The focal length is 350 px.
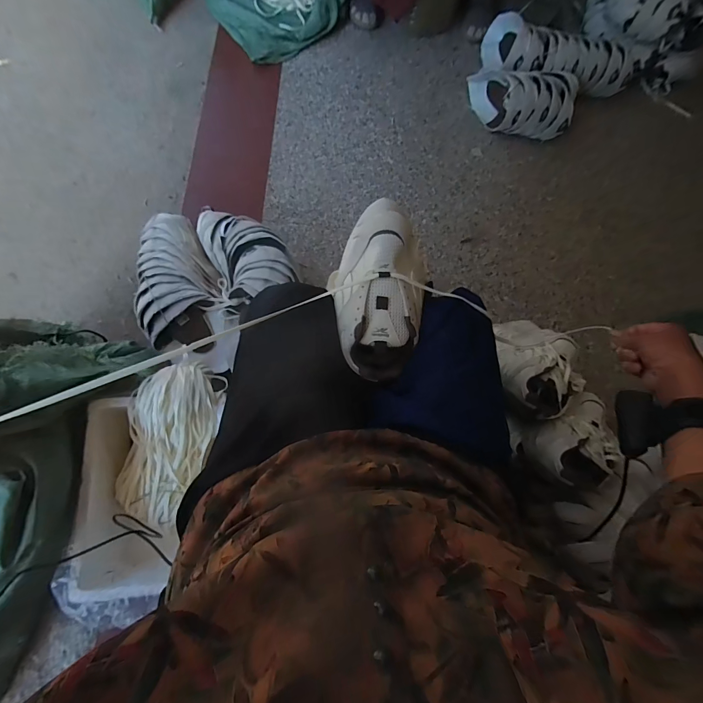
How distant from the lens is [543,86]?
103.2 centimetres

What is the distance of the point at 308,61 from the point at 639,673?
4.857 feet

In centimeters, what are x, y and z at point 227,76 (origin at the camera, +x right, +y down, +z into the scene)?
(-39.2, -86.8, 110.0)

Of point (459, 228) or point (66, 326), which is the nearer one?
point (66, 326)

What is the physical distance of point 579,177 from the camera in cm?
116.6

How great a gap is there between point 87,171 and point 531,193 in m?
1.340

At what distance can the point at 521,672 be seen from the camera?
7.15 inches

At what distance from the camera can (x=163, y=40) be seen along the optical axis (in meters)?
1.148

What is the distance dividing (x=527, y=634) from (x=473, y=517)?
0.116 meters

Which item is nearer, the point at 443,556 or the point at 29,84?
the point at 443,556

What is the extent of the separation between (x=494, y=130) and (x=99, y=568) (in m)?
1.506

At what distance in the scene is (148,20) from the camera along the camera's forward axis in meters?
1.158

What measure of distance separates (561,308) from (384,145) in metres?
0.722

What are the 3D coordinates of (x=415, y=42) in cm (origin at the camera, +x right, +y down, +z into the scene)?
(22.4, -108.2, 122.2)

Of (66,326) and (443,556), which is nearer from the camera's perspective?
(443,556)

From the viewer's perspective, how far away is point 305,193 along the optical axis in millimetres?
1015

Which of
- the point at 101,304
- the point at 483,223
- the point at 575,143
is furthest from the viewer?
the point at 575,143

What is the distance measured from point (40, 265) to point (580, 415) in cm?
138.3

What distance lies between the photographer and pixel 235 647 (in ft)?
0.647

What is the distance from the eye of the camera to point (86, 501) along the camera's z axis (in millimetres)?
630

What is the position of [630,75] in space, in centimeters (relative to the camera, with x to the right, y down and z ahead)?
(93.6, -92.6, 117.1)

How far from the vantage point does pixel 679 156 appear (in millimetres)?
1170

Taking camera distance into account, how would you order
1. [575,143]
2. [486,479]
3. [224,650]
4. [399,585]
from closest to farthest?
[224,650]
[399,585]
[486,479]
[575,143]
